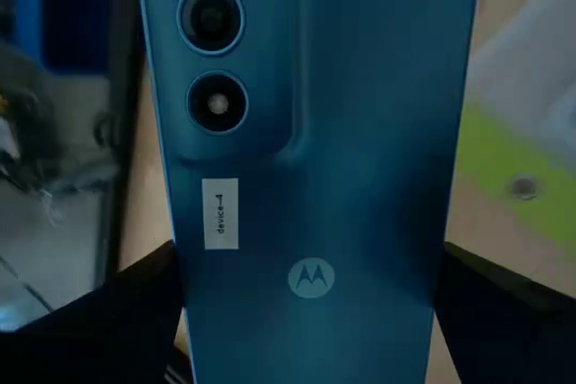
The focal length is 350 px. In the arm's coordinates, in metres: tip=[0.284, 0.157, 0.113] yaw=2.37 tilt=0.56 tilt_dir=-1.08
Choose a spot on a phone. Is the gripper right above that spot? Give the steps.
Phone: at (310, 192)
Where the gripper would land: (291, 255)
Gap right in the image: about 0.014 m
Gap up in the image: about 0.025 m
Image right, in the arm's axes = (cos(yaw), sin(yaw)) = (cos(2.37), sin(2.37)) = (-0.717, 0.697)
Image up, in the arm's axes = (-sin(yaw), cos(yaw)) = (-0.697, -0.717)
Move = gap right * image right + gap up * image up = 0.014 * (-0.717, 0.697) + 0.025 * (-0.697, -0.717) = (-0.027, -0.008) m
Goal = tip + move = (0.284, 0.157) + (-0.027, -0.008) = (0.257, 0.149) m
Length of the move = sqrt((-0.027)^2 + (-0.008)^2) = 0.028 m
Lined up (within 0.02 m)? 0.028 >= 0.02, so no
